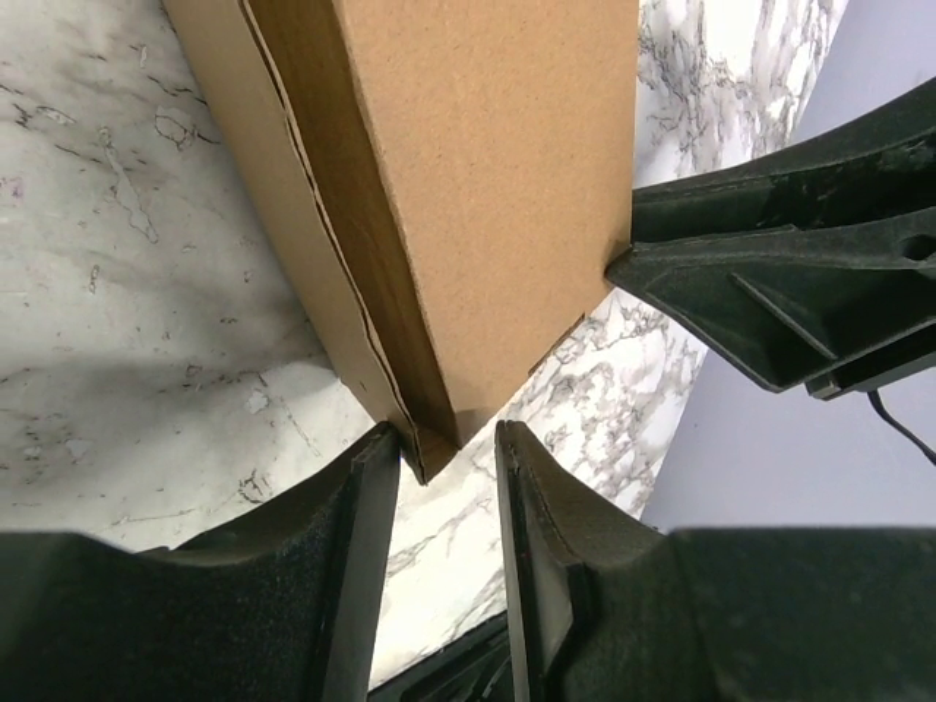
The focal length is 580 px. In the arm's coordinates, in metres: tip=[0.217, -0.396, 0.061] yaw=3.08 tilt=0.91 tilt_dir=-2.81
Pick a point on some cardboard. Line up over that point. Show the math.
Cardboard: pixel (433, 149)
Where the gripper would land: (445, 429)
Gap right in the image ≈ -0.007 m
Gap up in the image ≈ 0.072 m
Image right, in the arm's axes = (cos(yaw), sin(yaw)) = (cos(3.08), sin(3.08)) = (-0.998, 0.062)
Image up, in the arm's axes = (-sin(yaw), cos(yaw)) = (-0.062, -0.998)
Move = gap right × image right + gap up × image up = -0.007 × (-0.998, 0.062) + 0.072 × (-0.062, -0.998) = (0.003, -0.072) m
Target = tip + move = (0.217, -0.396) + (0.003, -0.072) = (0.220, -0.468) m
Length of the move = √(0.003² + (-0.072)²) = 0.072 m
Lined up to begin with (within 0.02 m)? 0.072 ≥ 0.02, so no
